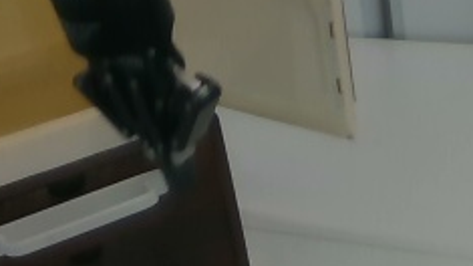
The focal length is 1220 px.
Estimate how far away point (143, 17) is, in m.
0.81
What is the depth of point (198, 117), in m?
0.84
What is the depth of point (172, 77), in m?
0.83
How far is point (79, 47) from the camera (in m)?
0.82
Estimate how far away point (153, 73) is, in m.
0.83
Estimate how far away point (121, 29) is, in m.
0.80
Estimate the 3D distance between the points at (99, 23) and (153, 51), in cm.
4.2
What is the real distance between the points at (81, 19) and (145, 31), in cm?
4.2
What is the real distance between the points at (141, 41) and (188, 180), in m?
0.12
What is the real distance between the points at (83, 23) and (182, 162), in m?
0.13
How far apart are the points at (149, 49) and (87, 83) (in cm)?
9.3
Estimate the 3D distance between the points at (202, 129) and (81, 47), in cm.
10.5
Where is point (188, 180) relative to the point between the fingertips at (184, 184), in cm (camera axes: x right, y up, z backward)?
0.6, 0.1, 1.9
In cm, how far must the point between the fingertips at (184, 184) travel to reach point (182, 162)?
3.1
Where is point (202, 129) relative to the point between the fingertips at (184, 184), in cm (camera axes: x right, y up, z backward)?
1.9, 3.4, 4.5
